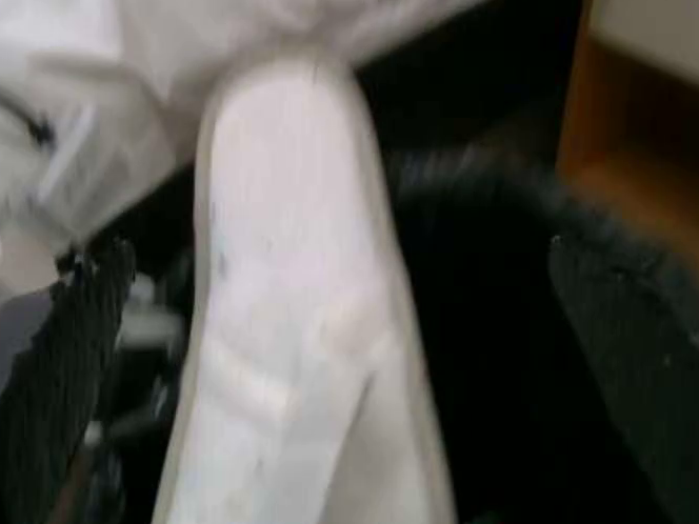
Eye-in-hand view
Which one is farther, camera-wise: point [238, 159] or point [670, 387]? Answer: Point [238, 159]
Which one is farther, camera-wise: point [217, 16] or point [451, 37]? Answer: Point [451, 37]
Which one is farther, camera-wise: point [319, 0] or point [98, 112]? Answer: Point [319, 0]
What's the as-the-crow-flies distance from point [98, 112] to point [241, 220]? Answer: About 0.279 m
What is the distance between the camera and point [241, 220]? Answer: About 0.210 m
